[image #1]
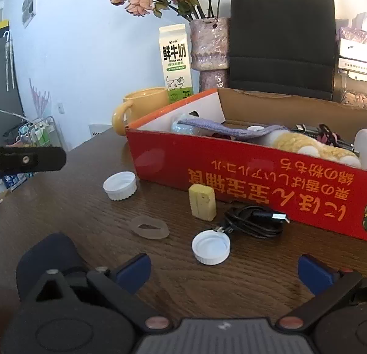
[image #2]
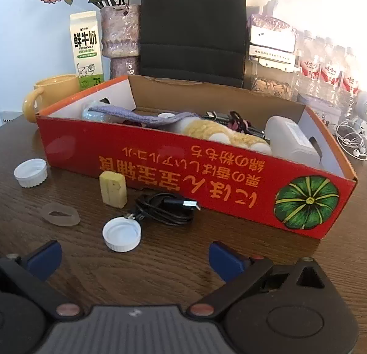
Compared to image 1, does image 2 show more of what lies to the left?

No.

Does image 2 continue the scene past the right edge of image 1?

Yes.

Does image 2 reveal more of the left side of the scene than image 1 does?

No.

